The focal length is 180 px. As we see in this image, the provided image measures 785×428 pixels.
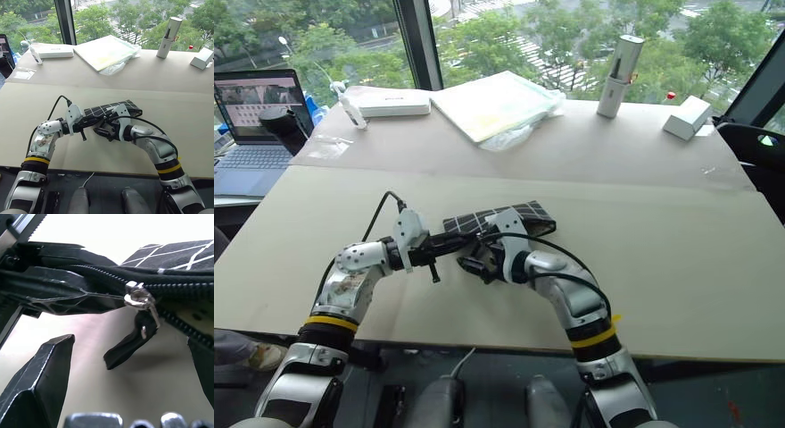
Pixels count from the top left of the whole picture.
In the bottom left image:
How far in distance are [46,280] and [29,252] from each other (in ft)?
0.09

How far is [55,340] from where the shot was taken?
84 millimetres

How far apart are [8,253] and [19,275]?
1.8 centimetres

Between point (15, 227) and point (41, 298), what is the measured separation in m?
0.05

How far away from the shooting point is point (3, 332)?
0.335ft

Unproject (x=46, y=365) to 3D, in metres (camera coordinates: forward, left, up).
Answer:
(0.066, 0.022, -0.017)

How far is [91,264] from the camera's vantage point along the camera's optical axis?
81mm

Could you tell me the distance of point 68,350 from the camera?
8.3cm

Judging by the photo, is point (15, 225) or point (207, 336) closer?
point (207, 336)

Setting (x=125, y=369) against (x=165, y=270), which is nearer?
(x=165, y=270)

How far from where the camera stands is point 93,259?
0.267 ft

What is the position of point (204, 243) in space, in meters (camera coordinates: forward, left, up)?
(0.084, -0.049, 0.039)

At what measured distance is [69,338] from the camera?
0.283 ft

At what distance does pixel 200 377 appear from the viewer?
80 mm

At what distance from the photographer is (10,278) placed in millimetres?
94

